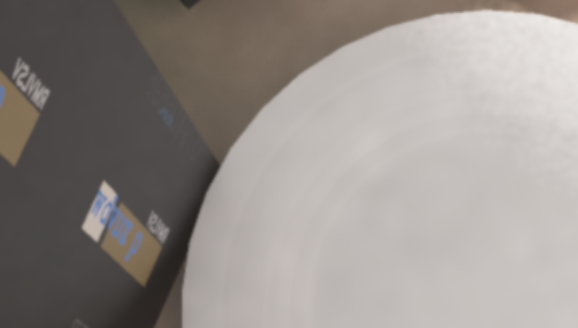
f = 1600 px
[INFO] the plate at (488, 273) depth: 23.3 inches
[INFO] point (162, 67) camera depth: 25.1 inches
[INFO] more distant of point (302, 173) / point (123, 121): point (302, 173)
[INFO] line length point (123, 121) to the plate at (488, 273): 6.5 inches
